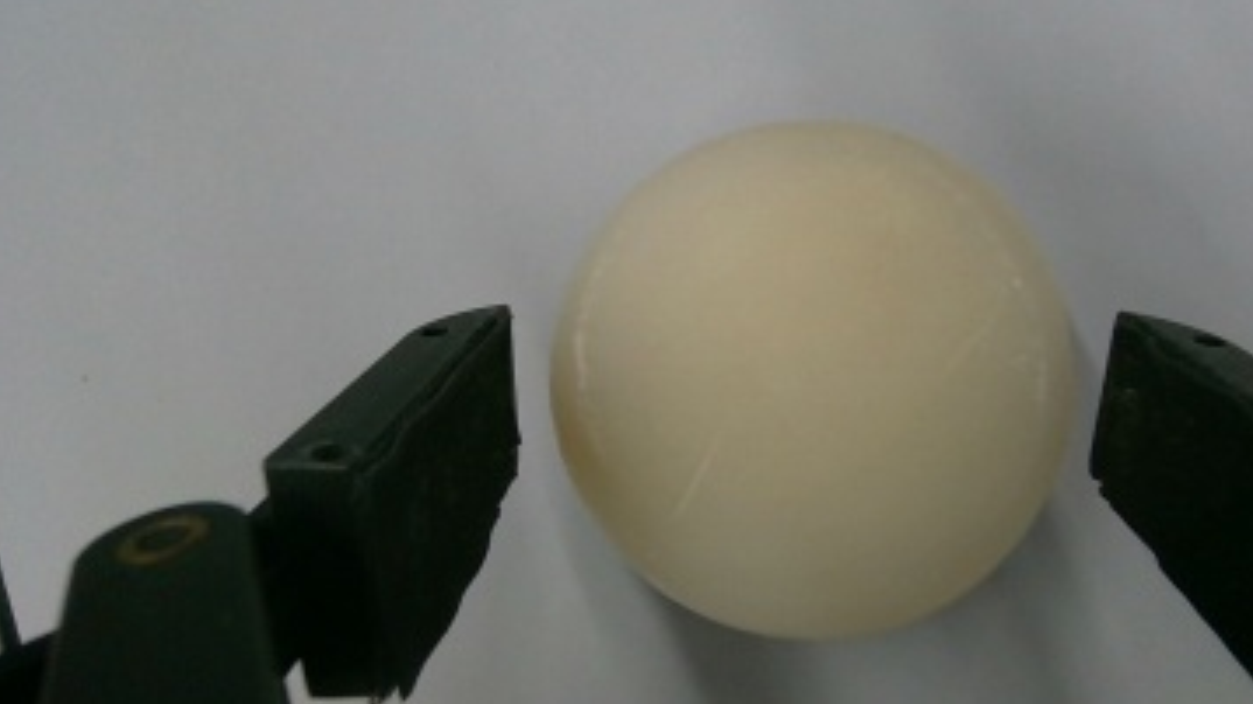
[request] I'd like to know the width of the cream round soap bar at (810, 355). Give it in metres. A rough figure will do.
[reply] My estimate is 0.07 metres.
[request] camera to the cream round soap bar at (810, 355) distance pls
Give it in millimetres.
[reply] Looks like 94 millimetres.
